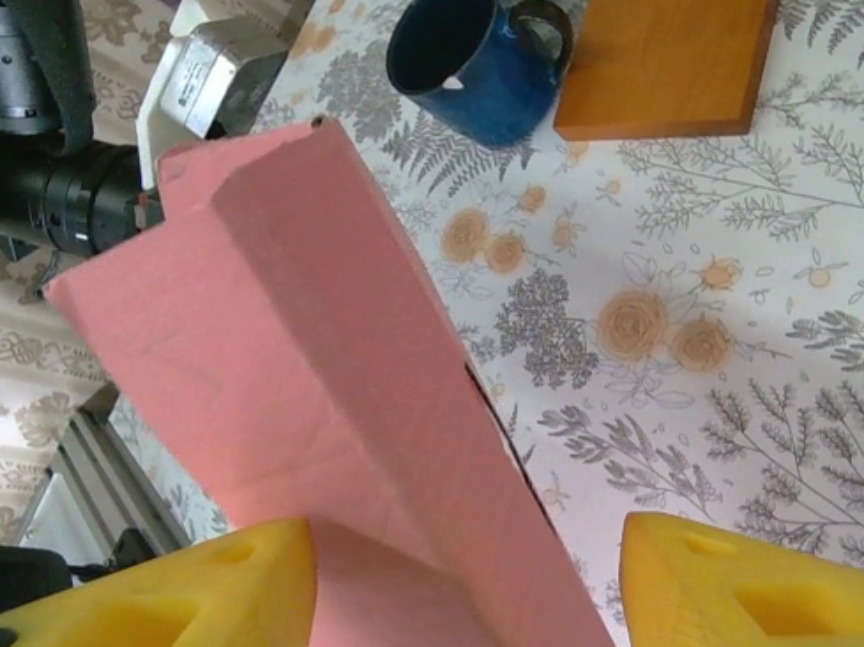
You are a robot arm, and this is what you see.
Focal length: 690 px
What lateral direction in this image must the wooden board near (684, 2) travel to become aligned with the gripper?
Left
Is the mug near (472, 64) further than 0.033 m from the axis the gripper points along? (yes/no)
No
